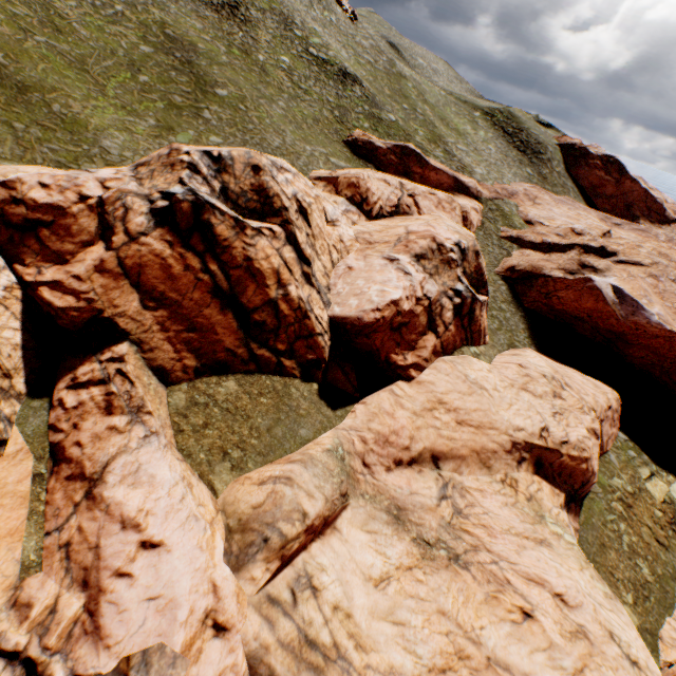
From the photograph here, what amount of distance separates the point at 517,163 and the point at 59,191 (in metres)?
62.2

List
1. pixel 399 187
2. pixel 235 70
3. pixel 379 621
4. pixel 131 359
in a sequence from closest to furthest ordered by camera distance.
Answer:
pixel 379 621 → pixel 131 359 → pixel 399 187 → pixel 235 70

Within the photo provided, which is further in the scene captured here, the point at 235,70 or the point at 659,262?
the point at 659,262

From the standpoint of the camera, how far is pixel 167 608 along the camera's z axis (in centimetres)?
1056

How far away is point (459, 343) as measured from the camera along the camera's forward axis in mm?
24312

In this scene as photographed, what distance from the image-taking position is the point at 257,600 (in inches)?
460

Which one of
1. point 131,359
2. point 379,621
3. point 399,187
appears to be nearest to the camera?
point 379,621

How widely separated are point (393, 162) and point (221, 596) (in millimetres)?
40261

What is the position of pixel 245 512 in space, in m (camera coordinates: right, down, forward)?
(-3.64, 6.89, 13.31)

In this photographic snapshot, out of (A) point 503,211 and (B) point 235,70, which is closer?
(B) point 235,70

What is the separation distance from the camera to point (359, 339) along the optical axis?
2014 centimetres

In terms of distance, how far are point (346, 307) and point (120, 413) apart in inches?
491

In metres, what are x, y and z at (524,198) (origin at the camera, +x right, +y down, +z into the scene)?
(26.44, -19.85, 47.94)

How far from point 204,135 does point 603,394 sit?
3779 centimetres

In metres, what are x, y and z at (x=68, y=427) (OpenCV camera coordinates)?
(-10.67, 3.53, 13.37)

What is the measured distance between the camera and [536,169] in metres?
57.1

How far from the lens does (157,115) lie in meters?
26.1

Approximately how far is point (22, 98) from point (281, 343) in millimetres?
22341

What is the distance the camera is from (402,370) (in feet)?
69.4

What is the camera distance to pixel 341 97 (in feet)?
137

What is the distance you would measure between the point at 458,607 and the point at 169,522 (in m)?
11.3

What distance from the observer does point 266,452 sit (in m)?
16.1

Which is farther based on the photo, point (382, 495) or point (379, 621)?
point (382, 495)
